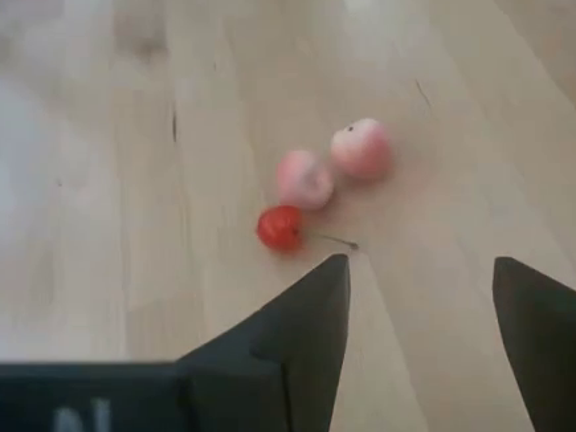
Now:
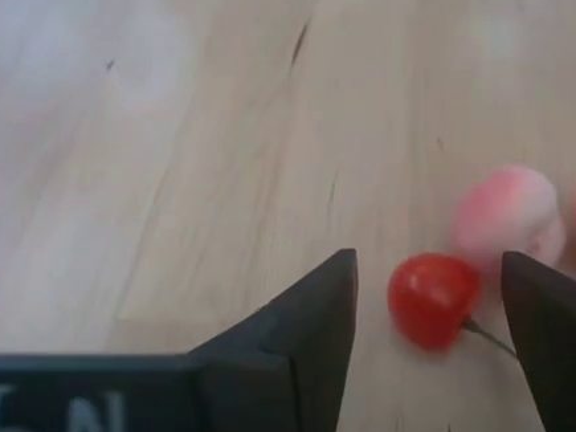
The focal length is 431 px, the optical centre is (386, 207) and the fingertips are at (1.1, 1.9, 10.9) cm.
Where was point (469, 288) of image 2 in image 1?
[292, 215]
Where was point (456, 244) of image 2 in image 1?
[279, 198]
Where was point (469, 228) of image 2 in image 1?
[280, 188]
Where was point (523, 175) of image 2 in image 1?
[294, 154]
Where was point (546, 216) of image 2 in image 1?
[309, 169]
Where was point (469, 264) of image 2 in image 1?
[288, 204]
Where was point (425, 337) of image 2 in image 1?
[281, 247]
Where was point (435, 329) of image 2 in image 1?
[284, 241]
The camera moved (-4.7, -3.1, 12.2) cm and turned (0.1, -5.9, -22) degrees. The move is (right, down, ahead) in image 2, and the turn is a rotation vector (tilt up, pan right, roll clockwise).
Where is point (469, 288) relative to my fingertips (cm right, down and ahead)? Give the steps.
In image 1: (292, 215)
Lens distortion: small
With the camera's turn undone = (292, 215) rotated by (-0.1, 5.9, 22) degrees = (340, 189)
Disparity in x = 340 - 469 = -129 px
Pixels from centre = 340 - 386 = -46 px
Depth = (focal length × move right - pixels from centre × move ahead) / disparity = (431 × (-4.7) - (-46) × 12.2) / (-129) = (-2025.7 - (-561.2)) / (-129) = -1464.5 / (-129) = 11.4 cm
Right of the camera = (x - centre x) × depth / focal length = (469 - 386) × 11.4 / 431 = 2.2 cm
Down from the camera = (y - centre y) × depth / focal length = (288 - 207) × 11.4 / 431 = 2.1 cm
From the fingertips = (right, down, depth) - fingertips = (2.2, 2.1, 11.4) - (1.1, 1.9, 10.9) = (1.1, 0.2, 0.5) cm
Between the fingers? yes
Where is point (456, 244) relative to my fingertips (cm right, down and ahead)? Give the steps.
In image 1: (279, 198)
Lens distortion: small
With the camera's turn undone = (279, 198) rotated by (-0.1, 5.9, 22) degrees = (335, 169)
Disparity in x = 335 - 456 = -121 px
Pixels from centre = 335 - 386 = -51 px
Depth = (focal length × move right - pixels from centre × move ahead) / disparity = (431 × (-4.7) - (-51) × 12.2) / (-121) = (-2025.7 - (-622.2)) / (-121) = -1403.5 / (-121) = 11.6 cm
Right of the camera = (x - centre x) × depth / focal length = (456 - 386) × 11.6 / 431 = 1.9 cm
Down from the camera = (y - centre y) × depth / focal length = (244 - 207) × 11.6 / 431 = 1.0 cm
From the fingertips = (right, down, depth) - fingertips = (1.9, 1.0, 11.6) - (1.1, 1.9, 10.9) = (0.8, -0.9, 0.7) cm
Between the fingers? maybe
